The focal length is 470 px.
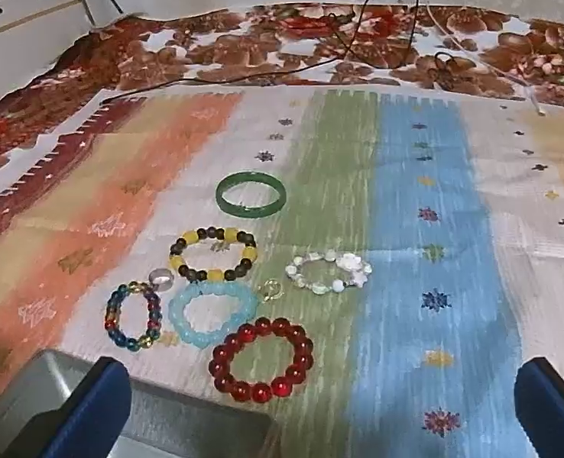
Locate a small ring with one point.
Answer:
(162, 278)

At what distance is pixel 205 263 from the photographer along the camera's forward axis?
1.329ft

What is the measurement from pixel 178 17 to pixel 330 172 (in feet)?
3.057

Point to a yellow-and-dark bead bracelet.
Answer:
[212,255]

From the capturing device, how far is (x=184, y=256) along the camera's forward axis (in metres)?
0.414

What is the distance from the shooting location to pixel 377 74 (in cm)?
81.8

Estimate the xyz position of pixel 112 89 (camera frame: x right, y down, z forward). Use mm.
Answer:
(-337, -273, 857)

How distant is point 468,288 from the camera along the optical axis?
0.348 meters

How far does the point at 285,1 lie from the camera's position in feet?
3.627

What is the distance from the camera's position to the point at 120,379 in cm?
10.3

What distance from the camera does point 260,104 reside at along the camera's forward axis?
0.717m

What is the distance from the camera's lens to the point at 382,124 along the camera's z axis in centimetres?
63.2

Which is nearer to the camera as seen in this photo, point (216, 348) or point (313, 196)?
point (216, 348)

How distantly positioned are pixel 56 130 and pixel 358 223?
0.558 m

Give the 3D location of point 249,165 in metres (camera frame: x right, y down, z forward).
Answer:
(-0.039, -0.075, 0.552)

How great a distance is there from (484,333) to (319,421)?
5.34 inches

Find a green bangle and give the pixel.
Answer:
[251, 195]

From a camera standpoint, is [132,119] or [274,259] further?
[132,119]

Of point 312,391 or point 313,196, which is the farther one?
point 313,196

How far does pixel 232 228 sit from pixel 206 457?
24.5cm
